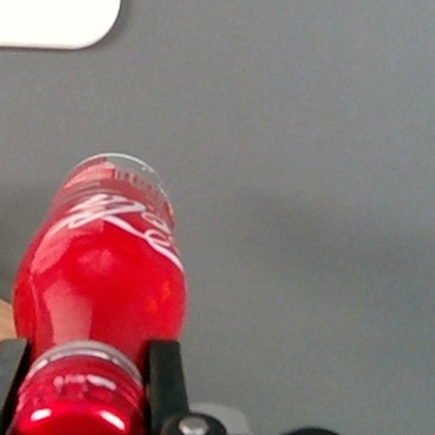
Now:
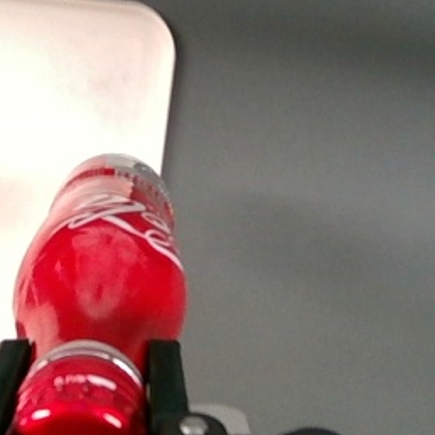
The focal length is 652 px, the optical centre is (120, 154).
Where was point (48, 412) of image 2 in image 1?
moved
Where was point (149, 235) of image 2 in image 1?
moved
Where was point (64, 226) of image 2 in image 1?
moved
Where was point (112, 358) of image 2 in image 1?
moved
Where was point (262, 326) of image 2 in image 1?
out of view
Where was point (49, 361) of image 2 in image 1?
moved
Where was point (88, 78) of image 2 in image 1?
out of view
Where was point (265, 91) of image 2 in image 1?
out of view
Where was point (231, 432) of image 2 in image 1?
on the gripper
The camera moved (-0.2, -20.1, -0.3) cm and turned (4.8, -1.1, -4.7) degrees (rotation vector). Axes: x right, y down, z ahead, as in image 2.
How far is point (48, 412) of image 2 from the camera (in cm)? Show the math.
In image 1: it moved, so can't triangulate
Depth ≈ 11.6 cm
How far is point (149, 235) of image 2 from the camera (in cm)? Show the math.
In image 1: it moved, so can't triangulate
Depth ≈ 18.8 cm
